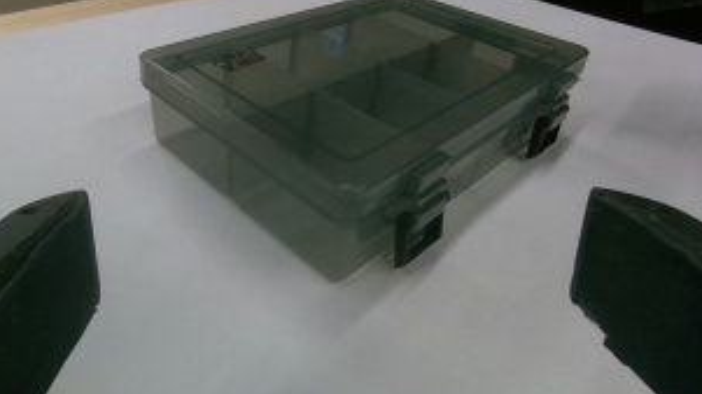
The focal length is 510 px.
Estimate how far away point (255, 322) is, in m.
0.174
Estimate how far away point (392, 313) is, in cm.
18.2
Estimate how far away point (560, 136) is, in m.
0.293
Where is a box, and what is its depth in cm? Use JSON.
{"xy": [346, 108], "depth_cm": 20.9}
